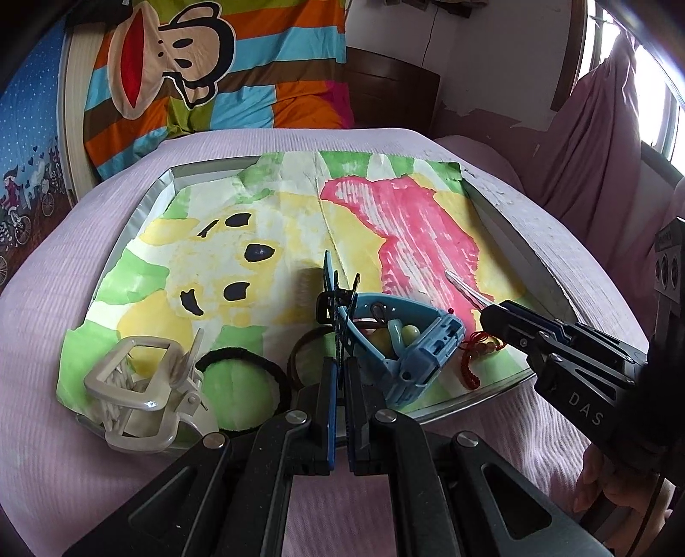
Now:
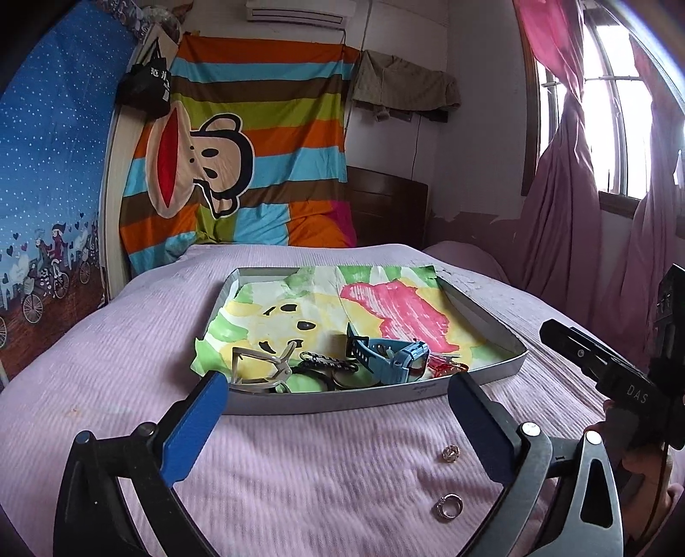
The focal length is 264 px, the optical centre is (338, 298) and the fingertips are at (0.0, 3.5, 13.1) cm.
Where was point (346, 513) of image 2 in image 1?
out of view
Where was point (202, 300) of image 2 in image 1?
[113, 230]
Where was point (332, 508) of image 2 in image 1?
out of view
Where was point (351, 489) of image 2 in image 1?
out of view
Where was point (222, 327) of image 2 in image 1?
[129, 274]
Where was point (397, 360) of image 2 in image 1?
[407, 370]
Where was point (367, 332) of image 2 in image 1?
[357, 262]
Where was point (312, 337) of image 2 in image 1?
[266, 275]
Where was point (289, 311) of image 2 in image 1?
[237, 227]
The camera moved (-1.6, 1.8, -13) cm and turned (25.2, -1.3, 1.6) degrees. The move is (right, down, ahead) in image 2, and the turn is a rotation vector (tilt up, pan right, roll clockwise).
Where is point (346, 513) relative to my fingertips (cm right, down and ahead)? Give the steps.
Match in image 1: out of view, so can't triangulate
Depth ~ 13.7 cm
Right of the camera ~ 0.5 cm
Down from the camera ~ 14.7 cm
Offset = (right, down, depth) - fingertips = (0.5, 14.7, 13.7) - (0.0, 3.5, 13.1) = (0.5, 11.2, 0.6) cm
Would closing now pinch that exact spot? no
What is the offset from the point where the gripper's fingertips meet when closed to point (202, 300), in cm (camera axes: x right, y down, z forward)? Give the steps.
Match in image 1: (113, 230)
Lens distortion: too large to triangulate
Depth ~ 30.3 cm
Right of the camera ~ -17.2 cm
Down from the camera ~ 0.2 cm
Offset = (right, down, depth) - fingertips = (-17.2, 0.2, 30.3) - (0.0, 3.5, 13.1) = (-17.2, -3.3, 17.2) cm
Would closing now pinch that exact spot? no
